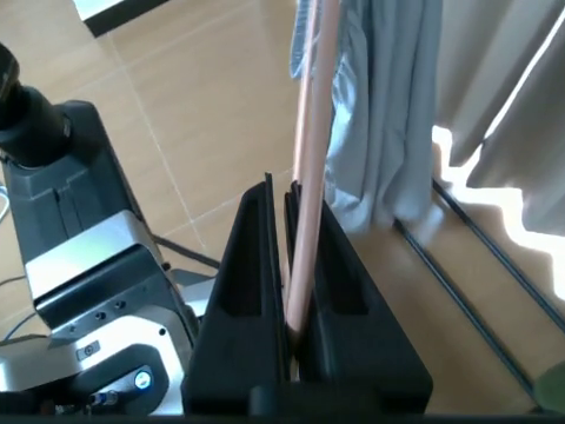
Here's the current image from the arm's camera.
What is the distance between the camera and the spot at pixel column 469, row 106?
101.4 cm or so.
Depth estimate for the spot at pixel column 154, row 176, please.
Depth: 133.7 cm.
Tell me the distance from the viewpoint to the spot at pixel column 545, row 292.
I'd say 103.5 cm.
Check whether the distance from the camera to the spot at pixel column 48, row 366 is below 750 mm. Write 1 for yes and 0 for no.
1
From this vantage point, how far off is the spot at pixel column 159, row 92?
Close to 150.8 cm.
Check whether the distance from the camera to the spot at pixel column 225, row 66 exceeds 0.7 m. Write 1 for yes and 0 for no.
1
